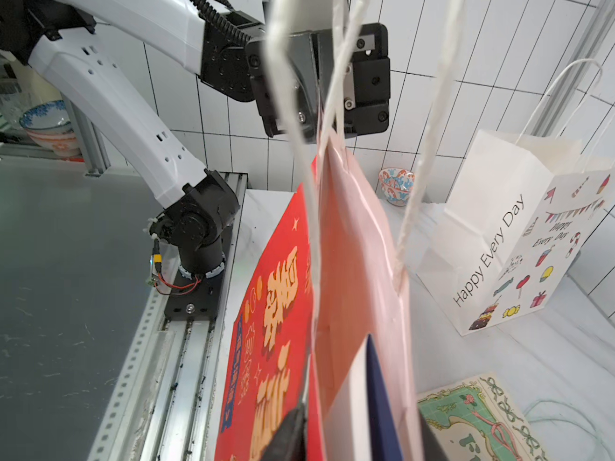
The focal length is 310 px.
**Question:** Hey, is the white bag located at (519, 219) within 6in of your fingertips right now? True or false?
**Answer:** False.

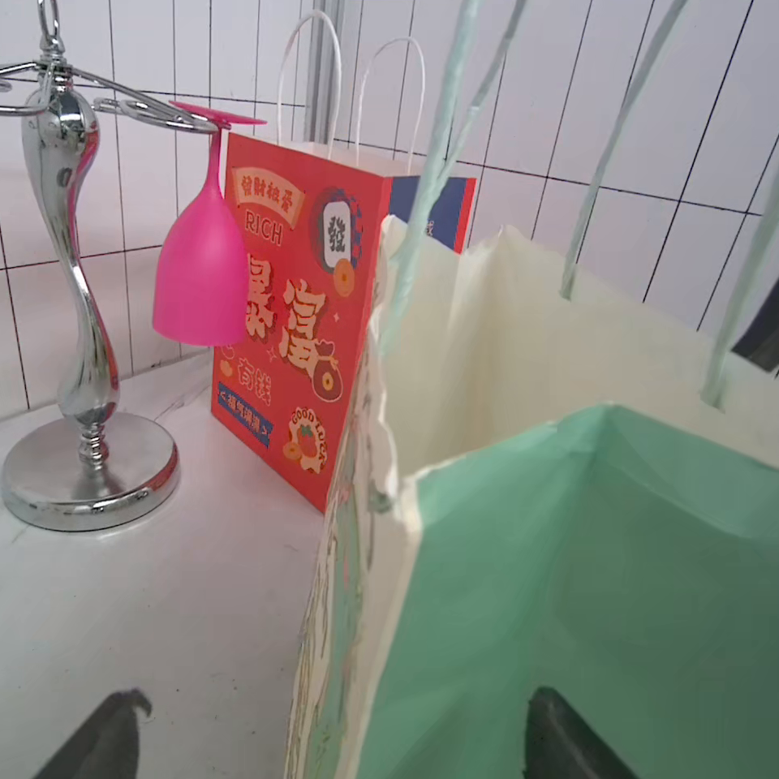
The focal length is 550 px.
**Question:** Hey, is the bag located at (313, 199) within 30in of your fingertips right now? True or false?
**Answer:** True.

